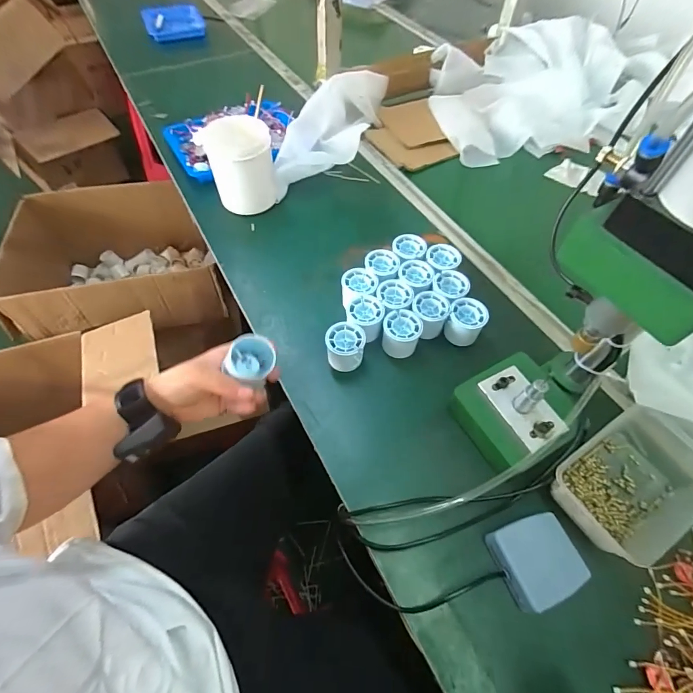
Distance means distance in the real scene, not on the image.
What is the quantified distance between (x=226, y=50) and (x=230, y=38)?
0.085 meters

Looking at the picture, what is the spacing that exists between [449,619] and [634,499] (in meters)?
0.270

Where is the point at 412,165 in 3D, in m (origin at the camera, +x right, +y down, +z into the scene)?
(0.146, -0.399, 0.834)

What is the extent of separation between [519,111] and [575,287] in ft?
2.597

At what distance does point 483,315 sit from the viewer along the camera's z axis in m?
0.547

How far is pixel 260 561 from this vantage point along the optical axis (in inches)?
20.33

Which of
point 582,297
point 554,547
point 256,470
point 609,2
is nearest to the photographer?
point 582,297

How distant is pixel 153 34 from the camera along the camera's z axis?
3.796 feet

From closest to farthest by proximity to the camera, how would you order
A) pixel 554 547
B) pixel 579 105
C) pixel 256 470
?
pixel 554 547 → pixel 256 470 → pixel 579 105

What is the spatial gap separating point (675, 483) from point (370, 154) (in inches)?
30.92

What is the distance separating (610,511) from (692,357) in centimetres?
23.1

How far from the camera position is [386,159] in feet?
2.742

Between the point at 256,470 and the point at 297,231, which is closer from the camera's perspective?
the point at 256,470

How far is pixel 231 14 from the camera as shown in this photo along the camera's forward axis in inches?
50.55

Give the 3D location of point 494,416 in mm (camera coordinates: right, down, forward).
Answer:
(183, 86, 467)

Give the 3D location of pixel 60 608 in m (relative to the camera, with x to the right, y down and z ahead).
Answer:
(-0.223, 0.204, 0.293)

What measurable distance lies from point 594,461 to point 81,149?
88.81 inches

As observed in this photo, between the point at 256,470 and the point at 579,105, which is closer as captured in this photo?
the point at 256,470

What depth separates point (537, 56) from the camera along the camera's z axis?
961 mm

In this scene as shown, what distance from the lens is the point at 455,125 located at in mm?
883

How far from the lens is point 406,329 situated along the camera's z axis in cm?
54.6

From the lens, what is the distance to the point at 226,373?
426 mm

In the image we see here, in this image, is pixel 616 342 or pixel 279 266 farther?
pixel 279 266
